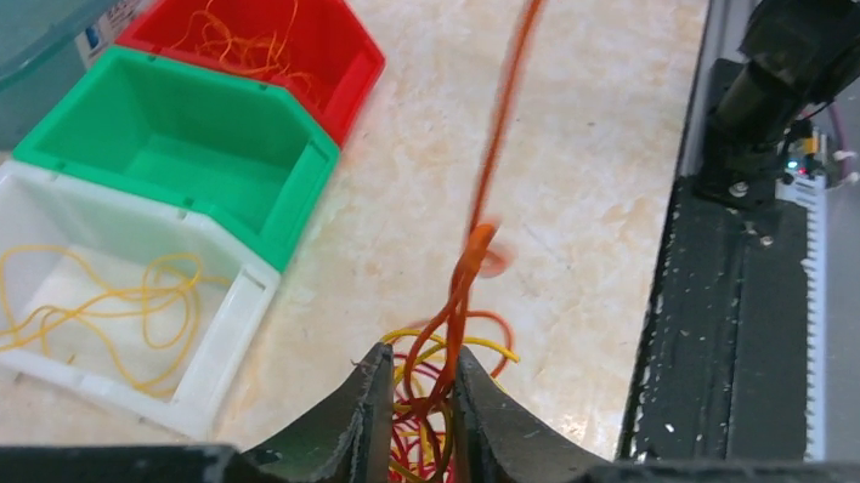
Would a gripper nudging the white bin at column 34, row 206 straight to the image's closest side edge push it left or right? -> left
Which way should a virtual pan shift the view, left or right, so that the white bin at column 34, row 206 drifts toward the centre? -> left
